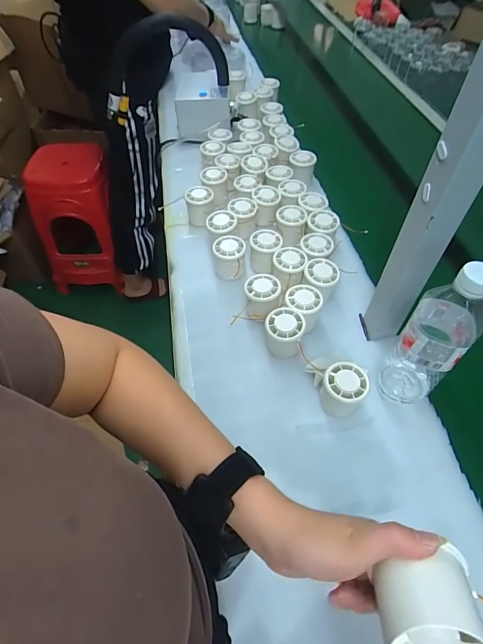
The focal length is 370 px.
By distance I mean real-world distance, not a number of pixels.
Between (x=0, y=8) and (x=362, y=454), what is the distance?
84.36 inches

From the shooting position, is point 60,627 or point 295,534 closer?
point 60,627

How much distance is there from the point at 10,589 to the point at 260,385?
419 mm

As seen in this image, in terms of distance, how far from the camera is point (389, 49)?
1.29 metres

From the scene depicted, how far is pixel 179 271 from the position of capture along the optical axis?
66.2 cm

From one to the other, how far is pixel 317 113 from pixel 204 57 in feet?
1.32

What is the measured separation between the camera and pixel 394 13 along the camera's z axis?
1613mm

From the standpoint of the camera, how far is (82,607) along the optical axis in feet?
0.46

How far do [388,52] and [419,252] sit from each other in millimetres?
1273

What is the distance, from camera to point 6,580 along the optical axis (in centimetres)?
12.4

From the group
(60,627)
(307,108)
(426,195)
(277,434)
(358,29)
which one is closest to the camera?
(60,627)

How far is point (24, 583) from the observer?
0.419 feet

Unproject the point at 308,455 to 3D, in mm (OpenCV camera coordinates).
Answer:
(85, 170, 470)

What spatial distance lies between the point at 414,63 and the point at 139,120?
910 millimetres

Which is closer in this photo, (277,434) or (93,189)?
(277,434)

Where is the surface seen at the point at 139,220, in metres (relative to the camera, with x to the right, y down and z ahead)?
(-0.383, -0.379, 1.383)

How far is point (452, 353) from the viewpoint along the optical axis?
1.270ft

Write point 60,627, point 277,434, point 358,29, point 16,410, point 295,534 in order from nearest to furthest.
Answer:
point 60,627 < point 16,410 < point 295,534 < point 277,434 < point 358,29

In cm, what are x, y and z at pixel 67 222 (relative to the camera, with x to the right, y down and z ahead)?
(-66.2, -37.8, 140.7)

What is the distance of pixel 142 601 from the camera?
0.517ft

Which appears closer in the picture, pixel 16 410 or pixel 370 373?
pixel 16 410

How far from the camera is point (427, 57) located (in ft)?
4.03

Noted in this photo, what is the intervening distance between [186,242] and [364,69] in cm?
125.3
